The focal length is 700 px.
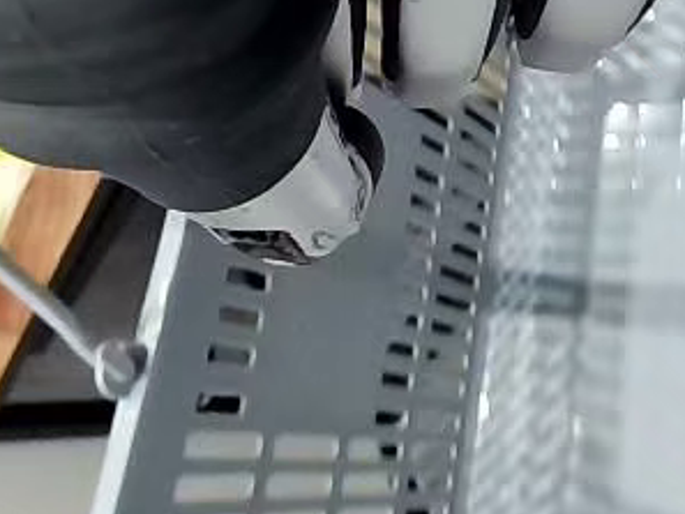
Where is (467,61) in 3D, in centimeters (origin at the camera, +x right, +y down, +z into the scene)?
(1.9, -3.0, 10.3)

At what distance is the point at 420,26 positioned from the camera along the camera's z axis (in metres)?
0.095

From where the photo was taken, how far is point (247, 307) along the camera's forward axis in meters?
0.237

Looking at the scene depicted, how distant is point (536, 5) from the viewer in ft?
0.321

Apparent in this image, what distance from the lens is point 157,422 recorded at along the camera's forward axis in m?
0.218

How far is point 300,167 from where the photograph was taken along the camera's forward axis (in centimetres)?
8.7

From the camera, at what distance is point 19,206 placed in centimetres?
68.8

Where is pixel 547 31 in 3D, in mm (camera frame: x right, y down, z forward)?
(31, -34, 102)

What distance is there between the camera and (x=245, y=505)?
24.8cm

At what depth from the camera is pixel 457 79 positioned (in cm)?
10.8

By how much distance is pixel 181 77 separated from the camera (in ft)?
0.197

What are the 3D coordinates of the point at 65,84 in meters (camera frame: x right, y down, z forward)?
(-0.024, -0.015, 0.058)
